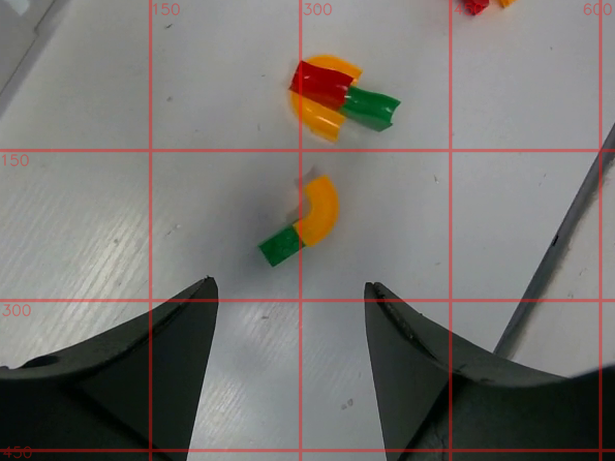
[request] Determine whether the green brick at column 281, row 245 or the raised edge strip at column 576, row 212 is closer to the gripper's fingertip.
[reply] The green brick
